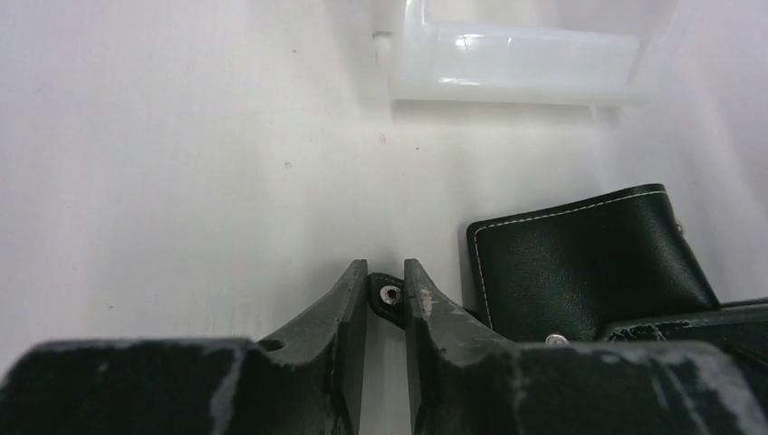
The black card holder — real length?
Roughly 7.4 centimetres
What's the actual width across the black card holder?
Roughly 4.6 centimetres
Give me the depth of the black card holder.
Roughly 14.0 centimetres
